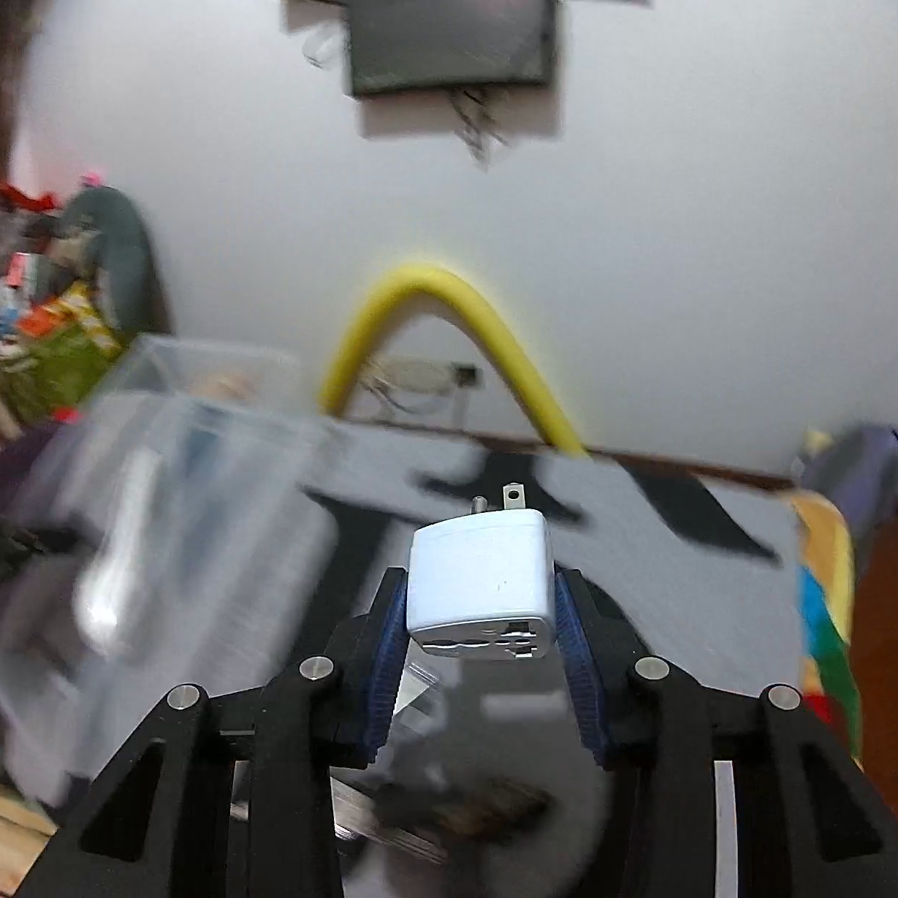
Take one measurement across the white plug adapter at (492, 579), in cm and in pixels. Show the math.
Real size ~ 3.7 cm
Edge pixels: (409, 577), (554, 581)
Apparent size = sqrt((554 - 409)**2 + (581 - 577)**2) = 145 px
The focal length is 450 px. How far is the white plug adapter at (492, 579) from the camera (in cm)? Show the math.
Distance from the camera = focal length * real size / apparent size = 450 * 3.7 / 145 = 11.5 cm
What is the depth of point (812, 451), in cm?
98.7
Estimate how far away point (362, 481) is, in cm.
28.0
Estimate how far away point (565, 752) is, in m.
0.18
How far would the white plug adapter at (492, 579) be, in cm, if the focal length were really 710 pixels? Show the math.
Distance from the camera = focal length * real size / apparent size = 710 * 3.7 / 145 = 18.1 cm
